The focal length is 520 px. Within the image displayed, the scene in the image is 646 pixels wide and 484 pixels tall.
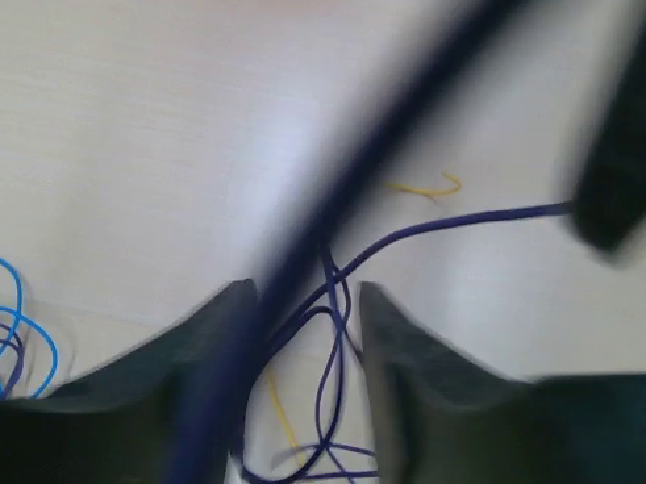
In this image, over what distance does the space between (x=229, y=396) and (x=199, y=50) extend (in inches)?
9.16

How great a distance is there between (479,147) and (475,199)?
0.03 metres

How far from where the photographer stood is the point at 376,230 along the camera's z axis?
0.890 feet

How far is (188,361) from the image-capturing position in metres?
0.09

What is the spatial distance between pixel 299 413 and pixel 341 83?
179 millimetres

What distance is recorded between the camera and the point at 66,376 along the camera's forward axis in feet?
0.81

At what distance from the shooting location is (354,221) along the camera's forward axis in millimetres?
272

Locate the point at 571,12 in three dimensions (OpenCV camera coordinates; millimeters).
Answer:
(153, -141, 311)

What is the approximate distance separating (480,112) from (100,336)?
0.772 ft

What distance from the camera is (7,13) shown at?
290mm

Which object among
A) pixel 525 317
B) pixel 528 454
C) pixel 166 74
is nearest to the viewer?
pixel 528 454

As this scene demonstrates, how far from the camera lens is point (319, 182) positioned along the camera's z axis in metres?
0.28

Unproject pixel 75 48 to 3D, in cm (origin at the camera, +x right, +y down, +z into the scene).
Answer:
(-14.0, -11.0, 28.7)

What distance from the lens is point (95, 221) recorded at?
0.867 ft

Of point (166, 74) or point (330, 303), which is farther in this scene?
point (166, 74)

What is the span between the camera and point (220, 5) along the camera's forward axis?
299 millimetres

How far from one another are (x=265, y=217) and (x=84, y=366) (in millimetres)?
113

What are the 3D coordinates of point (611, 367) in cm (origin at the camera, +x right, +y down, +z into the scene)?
(14.6, 6.4, 26.0)

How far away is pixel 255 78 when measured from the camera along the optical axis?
0.948ft

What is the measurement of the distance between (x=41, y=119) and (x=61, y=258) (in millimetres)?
80

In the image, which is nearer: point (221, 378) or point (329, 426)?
point (221, 378)

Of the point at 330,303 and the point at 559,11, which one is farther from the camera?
the point at 559,11

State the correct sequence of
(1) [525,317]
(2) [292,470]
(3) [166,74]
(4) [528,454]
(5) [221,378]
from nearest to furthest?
(4) [528,454]
(5) [221,378]
(2) [292,470]
(1) [525,317]
(3) [166,74]
